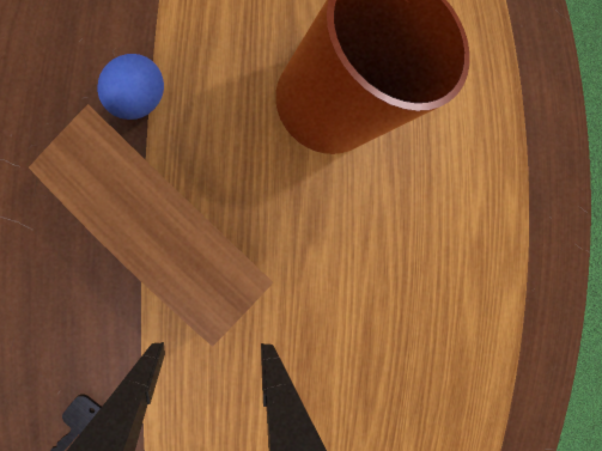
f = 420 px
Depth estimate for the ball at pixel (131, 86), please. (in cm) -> 20 cm
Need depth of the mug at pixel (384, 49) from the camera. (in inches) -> 9 in
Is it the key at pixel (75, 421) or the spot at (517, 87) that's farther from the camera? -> the spot at (517, 87)
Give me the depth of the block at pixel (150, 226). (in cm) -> 19 cm
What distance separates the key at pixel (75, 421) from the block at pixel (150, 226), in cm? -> 14 cm
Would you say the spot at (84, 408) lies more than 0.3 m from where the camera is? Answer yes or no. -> no
